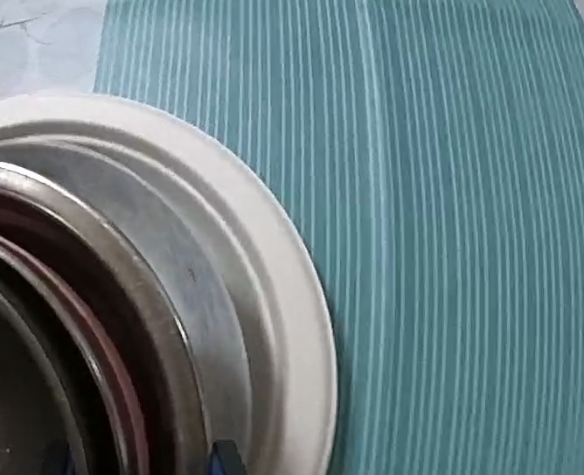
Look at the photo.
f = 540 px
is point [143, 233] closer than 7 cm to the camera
no
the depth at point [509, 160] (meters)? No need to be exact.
approximately 0.20 m
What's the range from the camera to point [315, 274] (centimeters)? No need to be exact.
approximately 17 cm
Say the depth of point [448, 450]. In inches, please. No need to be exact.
approximately 7 in
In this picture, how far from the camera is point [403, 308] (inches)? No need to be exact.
approximately 7 in
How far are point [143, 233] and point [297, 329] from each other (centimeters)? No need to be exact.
approximately 6 cm
